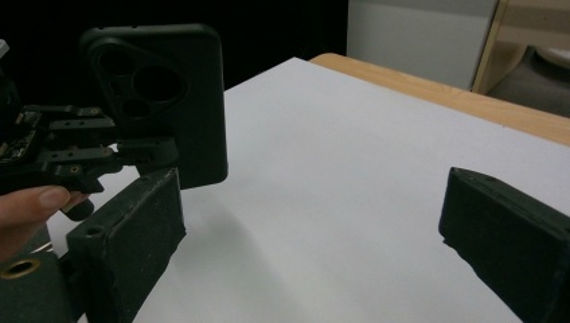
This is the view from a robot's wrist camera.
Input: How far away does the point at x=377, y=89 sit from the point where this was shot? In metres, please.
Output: It's about 0.488 metres away.
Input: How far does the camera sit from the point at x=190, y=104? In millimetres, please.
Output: Estimated at 204 millimetres.
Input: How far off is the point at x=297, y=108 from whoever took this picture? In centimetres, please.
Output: 47.6 centimetres or so.
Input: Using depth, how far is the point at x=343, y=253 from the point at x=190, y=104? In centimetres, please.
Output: ~18.9 centimetres
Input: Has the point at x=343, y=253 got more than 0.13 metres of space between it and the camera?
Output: Yes
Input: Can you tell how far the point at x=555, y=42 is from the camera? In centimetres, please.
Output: It's roughly 109.0 centimetres from the lens.
